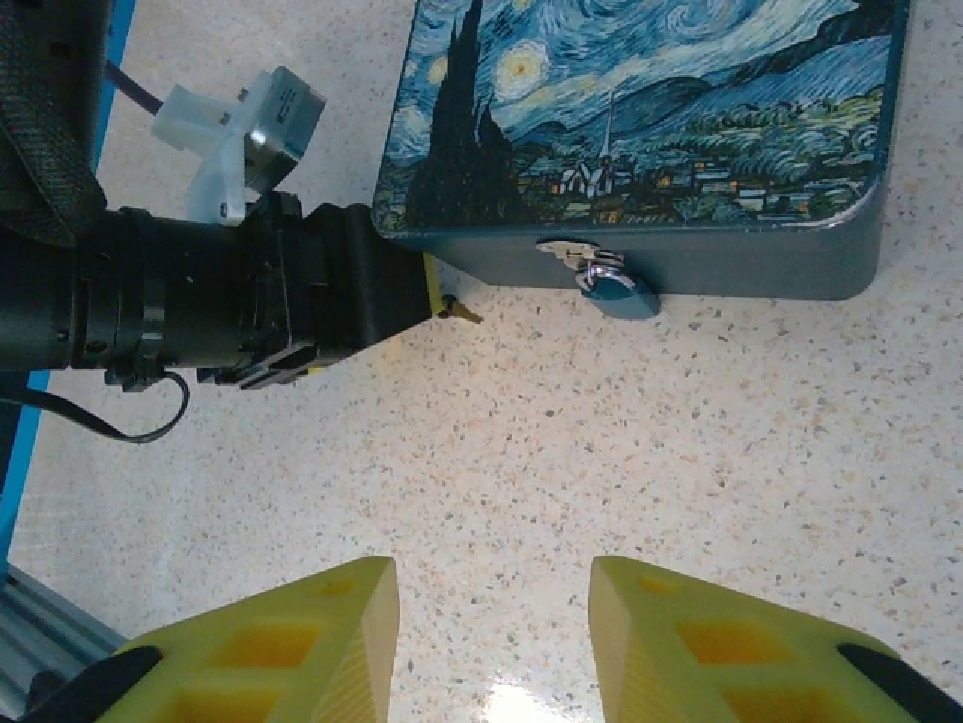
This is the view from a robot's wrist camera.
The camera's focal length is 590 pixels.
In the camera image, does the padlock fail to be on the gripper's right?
no
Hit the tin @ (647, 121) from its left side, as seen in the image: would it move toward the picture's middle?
no
